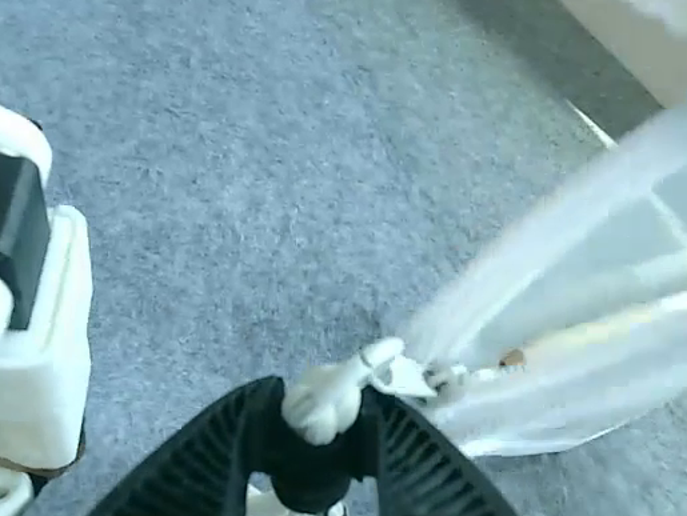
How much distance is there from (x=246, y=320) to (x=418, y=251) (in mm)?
112

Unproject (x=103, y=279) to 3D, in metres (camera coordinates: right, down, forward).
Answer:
(-0.110, 0.010, 0.277)

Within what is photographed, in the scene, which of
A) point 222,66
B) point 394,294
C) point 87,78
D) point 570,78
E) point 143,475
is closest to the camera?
point 143,475

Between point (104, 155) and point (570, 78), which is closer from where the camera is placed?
point (104, 155)

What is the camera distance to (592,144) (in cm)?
46.8

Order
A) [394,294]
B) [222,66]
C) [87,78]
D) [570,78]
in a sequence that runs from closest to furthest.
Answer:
[394,294], [87,78], [222,66], [570,78]

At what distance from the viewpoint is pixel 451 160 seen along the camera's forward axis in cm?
40.6

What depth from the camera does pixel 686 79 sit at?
53.3 centimetres

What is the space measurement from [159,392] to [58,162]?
14.4 centimetres

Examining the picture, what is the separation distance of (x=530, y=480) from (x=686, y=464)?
91 millimetres

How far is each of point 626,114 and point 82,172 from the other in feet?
1.413

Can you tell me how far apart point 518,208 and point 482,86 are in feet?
0.443

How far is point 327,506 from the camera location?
120 mm

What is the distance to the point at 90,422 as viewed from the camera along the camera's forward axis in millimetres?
234

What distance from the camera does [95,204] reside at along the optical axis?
304 millimetres

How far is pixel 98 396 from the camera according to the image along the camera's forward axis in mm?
241

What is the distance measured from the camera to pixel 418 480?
0.093 m

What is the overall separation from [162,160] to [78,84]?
0.250ft

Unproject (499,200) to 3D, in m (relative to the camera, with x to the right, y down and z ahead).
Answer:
(0.101, -0.037, 0.391)

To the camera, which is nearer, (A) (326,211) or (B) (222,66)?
(A) (326,211)

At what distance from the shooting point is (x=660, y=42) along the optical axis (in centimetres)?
55.2

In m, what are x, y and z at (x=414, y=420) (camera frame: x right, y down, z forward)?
(0.013, 0.030, 0.109)

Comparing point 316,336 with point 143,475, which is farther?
point 316,336
